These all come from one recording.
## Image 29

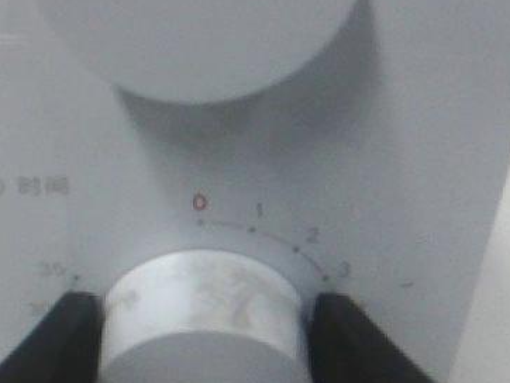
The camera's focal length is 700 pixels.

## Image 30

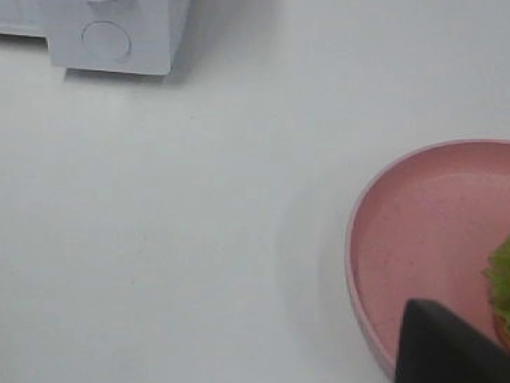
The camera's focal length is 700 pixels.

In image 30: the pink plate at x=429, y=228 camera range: 45 centimeters
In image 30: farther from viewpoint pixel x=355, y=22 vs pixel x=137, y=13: pixel x=355, y=22
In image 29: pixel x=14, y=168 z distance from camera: 10 centimeters
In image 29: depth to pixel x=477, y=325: 27 centimeters
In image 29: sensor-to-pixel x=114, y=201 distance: 11 centimeters
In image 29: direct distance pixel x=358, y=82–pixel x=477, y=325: 20 centimeters
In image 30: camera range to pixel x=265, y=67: 55 centimeters
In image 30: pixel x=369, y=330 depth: 38 centimeters
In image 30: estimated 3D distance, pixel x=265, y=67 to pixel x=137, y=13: 12 centimeters
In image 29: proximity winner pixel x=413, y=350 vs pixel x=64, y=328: pixel x=64, y=328
